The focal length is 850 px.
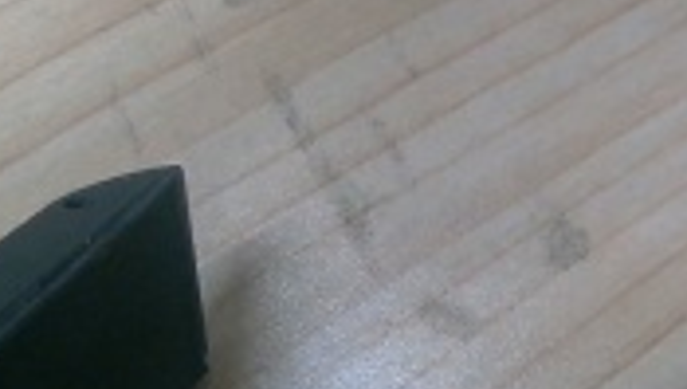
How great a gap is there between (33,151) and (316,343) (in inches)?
1.95

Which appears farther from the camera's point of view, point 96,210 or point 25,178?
point 25,178

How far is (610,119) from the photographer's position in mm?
114

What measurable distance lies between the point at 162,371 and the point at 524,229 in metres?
0.048

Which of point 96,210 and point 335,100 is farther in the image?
point 335,100

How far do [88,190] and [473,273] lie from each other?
0.047m

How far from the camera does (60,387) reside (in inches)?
2.82

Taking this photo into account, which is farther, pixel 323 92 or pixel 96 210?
pixel 323 92

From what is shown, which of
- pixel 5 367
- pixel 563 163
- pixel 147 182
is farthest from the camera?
pixel 563 163

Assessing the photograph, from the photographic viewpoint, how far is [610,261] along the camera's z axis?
0.350 feet

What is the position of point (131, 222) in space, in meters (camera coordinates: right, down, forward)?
(-0.018, 0.002, 0.080)

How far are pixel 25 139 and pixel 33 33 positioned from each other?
0.018 metres

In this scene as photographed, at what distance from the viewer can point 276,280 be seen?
0.115m

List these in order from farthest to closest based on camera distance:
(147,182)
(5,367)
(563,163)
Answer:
(563,163)
(147,182)
(5,367)

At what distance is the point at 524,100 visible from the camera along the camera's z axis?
11.8 cm

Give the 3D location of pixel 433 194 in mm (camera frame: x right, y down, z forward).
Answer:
(12, 0, 115)

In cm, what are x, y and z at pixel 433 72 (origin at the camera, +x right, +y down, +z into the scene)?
(1.3, -1.8, 12.2)

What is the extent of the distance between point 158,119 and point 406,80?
35 millimetres

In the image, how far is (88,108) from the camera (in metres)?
0.130

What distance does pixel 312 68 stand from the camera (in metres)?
0.126

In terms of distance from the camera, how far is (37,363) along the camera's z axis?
2.71 inches

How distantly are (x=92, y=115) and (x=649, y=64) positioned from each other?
0.261 ft

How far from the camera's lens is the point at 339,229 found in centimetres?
11.5
